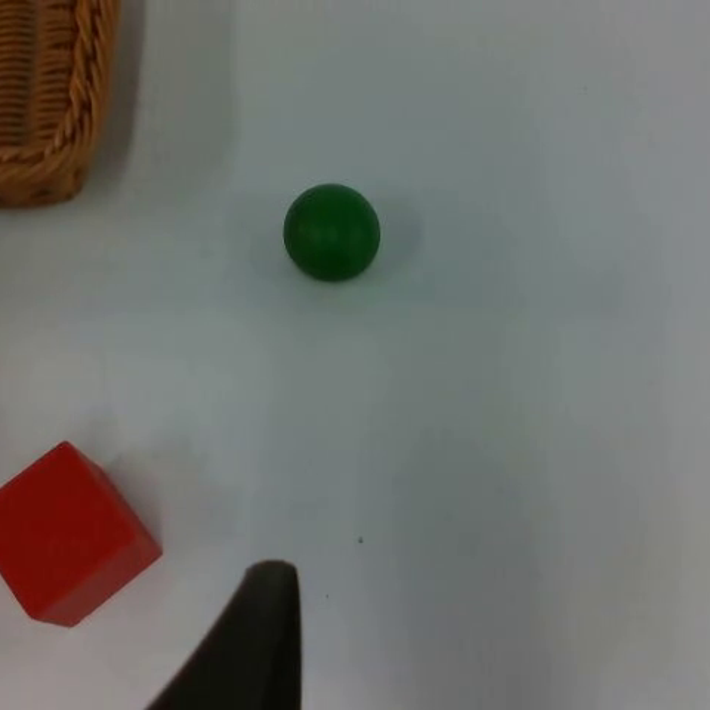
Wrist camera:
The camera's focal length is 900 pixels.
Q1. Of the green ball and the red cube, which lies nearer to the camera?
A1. the red cube

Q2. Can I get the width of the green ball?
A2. 1.7 inches

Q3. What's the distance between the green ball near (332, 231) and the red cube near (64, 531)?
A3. 6.6 inches

